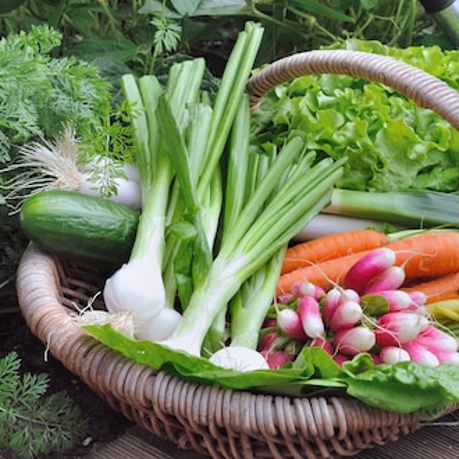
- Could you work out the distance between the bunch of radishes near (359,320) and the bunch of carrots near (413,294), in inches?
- 2.2in
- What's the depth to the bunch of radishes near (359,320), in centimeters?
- 102.5cm
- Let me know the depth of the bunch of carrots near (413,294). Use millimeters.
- 1060mm
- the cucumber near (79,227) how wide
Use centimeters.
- 4.8cm
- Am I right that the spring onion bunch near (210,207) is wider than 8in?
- no
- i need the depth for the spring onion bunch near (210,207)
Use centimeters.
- 110.3cm
